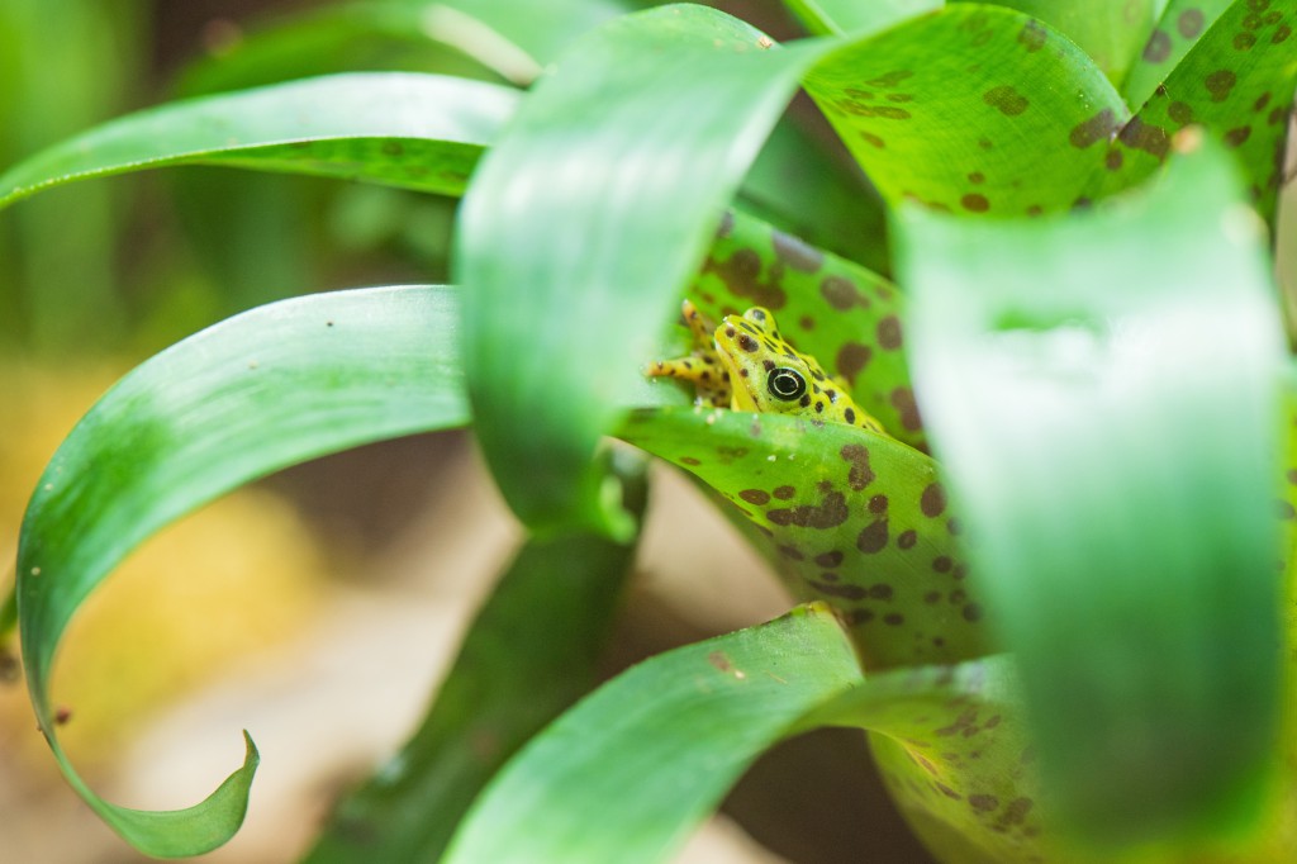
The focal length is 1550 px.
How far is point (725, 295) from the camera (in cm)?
18.9
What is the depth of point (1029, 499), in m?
0.11
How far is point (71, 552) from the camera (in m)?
0.14
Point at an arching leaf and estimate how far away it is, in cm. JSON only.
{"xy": [215, 451], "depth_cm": 14.1}
